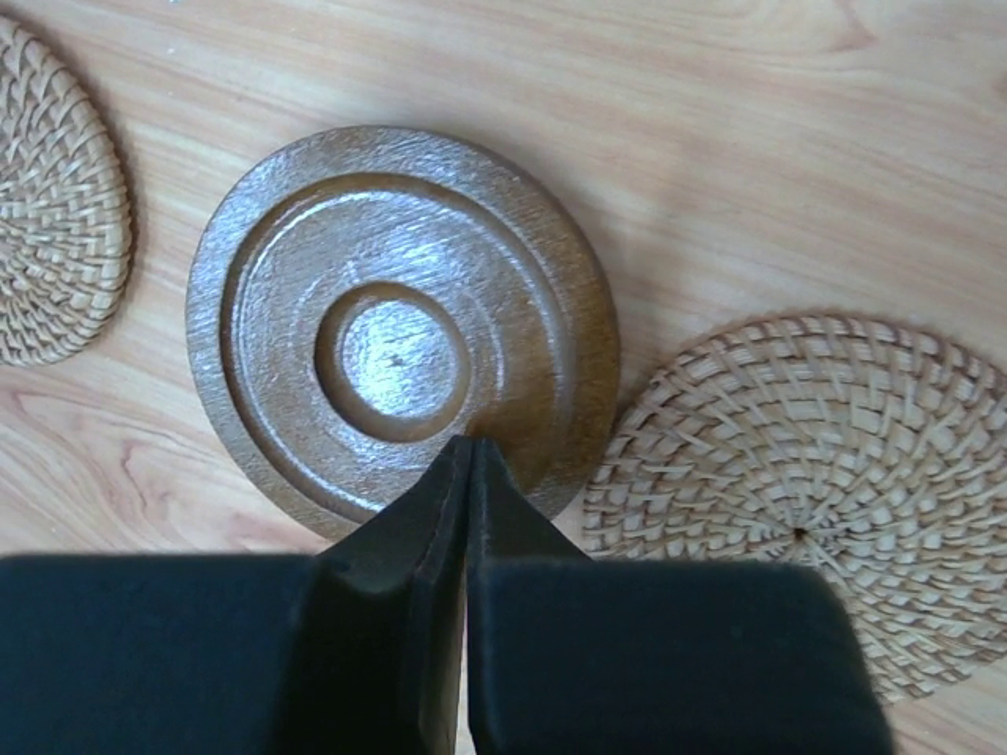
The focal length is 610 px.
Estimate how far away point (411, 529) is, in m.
0.09
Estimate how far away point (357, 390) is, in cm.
15.3
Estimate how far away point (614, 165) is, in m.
0.13
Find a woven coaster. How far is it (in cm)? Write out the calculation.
Location: (65, 208)
Edges: (65, 68), (65, 357)
Apparent size = 357 - 68 = 289 px
Actual size ≈ 7.6 cm
Depth = focal length × actual size / apparent size = 610 × 7.6 / 289 = 16.0 cm
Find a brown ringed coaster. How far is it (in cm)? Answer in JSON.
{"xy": [397, 294], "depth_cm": 14.2}
